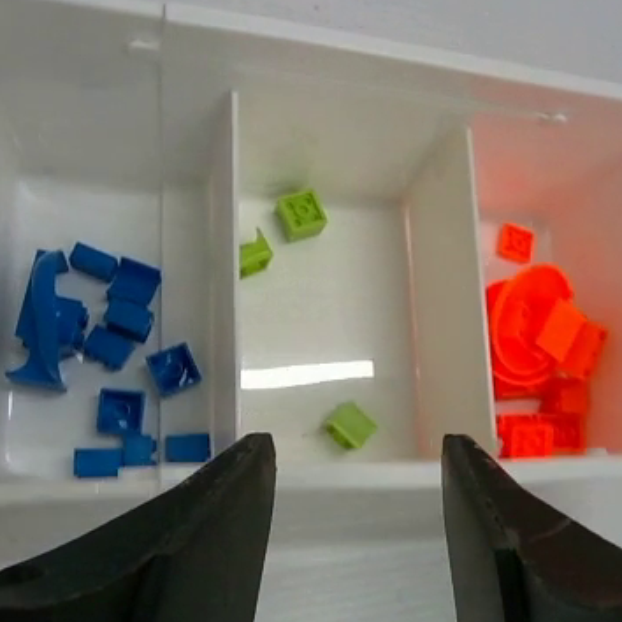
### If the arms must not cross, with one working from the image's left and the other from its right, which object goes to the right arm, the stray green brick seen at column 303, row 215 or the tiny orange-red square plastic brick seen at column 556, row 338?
The tiny orange-red square plastic brick

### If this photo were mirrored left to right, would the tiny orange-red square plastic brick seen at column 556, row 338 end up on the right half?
No

